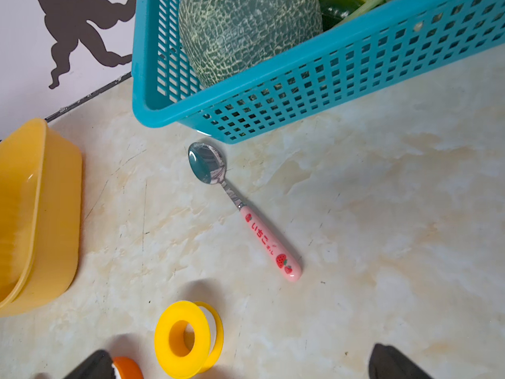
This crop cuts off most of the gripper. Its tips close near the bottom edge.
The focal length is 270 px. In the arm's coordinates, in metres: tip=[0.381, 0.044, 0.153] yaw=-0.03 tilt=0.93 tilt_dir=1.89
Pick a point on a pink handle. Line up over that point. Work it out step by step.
Pink handle: at (283, 257)
Going straight down, the gripper lands at: (319, 346)
Gap right in the image ≈ -0.022 m
Gap up in the image ≈ 0.065 m
Image right, in the arm's axes = (cos(yaw), sin(yaw)) = (cos(-0.03), sin(-0.03)) = (1.000, -0.030)
Image up, in the arm's axes = (-sin(yaw), cos(yaw)) = (0.030, 1.000)
Move = gap right × image right + gap up × image up = -0.022 × (1.000, -0.030) + 0.065 × (0.030, 1.000) = (-0.020, 0.066) m
Goal = tip + move = (0.381, 0.044) + (-0.020, 0.066) = (0.361, 0.110) m
Length of the move = √((-0.020)² + 0.066²) = 0.069 m
Lined up already (within 0.02 m)? 0.069 ≥ 0.02, so no
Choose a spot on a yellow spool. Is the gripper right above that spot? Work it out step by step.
Yellow spool: at (184, 361)
Going straight down, the gripper lands at: (319, 346)
Gap right in the image ≈ -0.109 m
Gap up in the image ≈ -0.012 m
Image right, in the arm's axes = (cos(yaw), sin(yaw)) = (cos(-0.03), sin(-0.03)) = (1.000, -0.030)
Image up, in the arm's axes = (-sin(yaw), cos(yaw)) = (0.030, 1.000)
Move = gap right × image right + gap up × image up = -0.109 × (1.000, -0.030) + (-0.012) × (0.030, 1.000) = (-0.109, -0.009) m
Goal = tip + move = (0.381, 0.044) + (-0.109, -0.009) = (0.272, 0.035) m
Length of the move = √((-0.109)² + (-0.009)²) = 0.109 m
Lined up (within 0.02 m)? 0.109 ≥ 0.02, so no
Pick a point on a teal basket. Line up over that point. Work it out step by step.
Teal basket: at (462, 15)
Going straight down, the gripper lands at: (319, 346)
Gap right in the image ≈ 0.121 m
Gap up in the image ≈ 0.186 m
Image right, in the arm's axes = (cos(yaw), sin(yaw)) = (cos(-0.03), sin(-0.03)) = (1.000, -0.030)
Image up, in the arm's axes = (-sin(yaw), cos(yaw)) = (0.030, 1.000)
Move = gap right × image right + gap up × image up = 0.121 × (1.000, -0.030) + 0.186 × (0.030, 1.000) = (0.127, 0.182) m
Goal = tip + move = (0.381, 0.044) + (0.127, 0.182) = (0.508, 0.226) m
Length of the move = √(0.127² + 0.182²) = 0.222 m
Lined up already (within 0.02 m)? 0.222 ≥ 0.02, so no
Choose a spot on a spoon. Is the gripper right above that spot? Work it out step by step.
Spoon: at (205, 160)
Going straight down, the gripper lands at: (319, 346)
Gap right in the image ≈ -0.097 m
Gap up in the image ≈ 0.165 m
Image right, in the arm's axes = (cos(yaw), sin(yaw)) = (cos(-0.03), sin(-0.03)) = (1.000, -0.030)
Image up, in the arm's axes = (-sin(yaw), cos(yaw)) = (0.030, 1.000)
Move = gap right × image right + gap up × image up = -0.097 × (1.000, -0.030) + 0.165 × (0.030, 1.000) = (-0.092, 0.168) m
Goal = tip + move = (0.381, 0.044) + (-0.092, 0.168) = (0.289, 0.212) m
Length of the move = √((-0.092)² + 0.168²) = 0.192 m
Lined up (within 0.02 m)? 0.192 ≥ 0.02, so no
